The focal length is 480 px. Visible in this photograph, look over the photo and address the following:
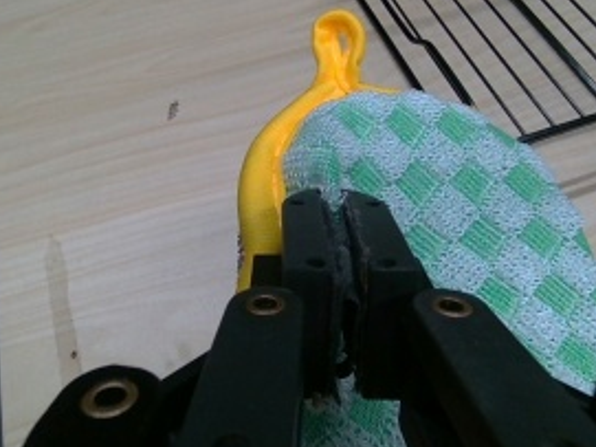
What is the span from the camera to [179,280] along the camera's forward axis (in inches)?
9.41

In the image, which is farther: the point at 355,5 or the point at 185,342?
the point at 355,5

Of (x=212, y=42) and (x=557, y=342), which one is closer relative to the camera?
(x=557, y=342)

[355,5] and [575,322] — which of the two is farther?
[355,5]

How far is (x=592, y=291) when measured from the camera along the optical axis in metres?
0.124

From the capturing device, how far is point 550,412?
0.174 feet

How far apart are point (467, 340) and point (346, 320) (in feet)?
0.082

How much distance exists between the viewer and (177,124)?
28.4 centimetres

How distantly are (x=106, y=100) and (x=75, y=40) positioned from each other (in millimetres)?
62

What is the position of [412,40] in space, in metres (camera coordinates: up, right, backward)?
(0.122, 0.076, -0.315)

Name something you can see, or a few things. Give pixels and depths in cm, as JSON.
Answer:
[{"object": "pot holder", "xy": [473, 219], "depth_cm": 12.8}]

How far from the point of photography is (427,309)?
0.237 ft

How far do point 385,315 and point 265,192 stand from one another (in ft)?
0.173

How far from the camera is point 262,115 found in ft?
0.940

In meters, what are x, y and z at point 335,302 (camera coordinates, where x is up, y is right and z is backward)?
(-0.013, 0.006, -0.080)

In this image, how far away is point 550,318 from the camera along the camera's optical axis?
0.117 meters

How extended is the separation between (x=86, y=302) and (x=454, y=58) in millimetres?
262

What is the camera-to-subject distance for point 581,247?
131 millimetres
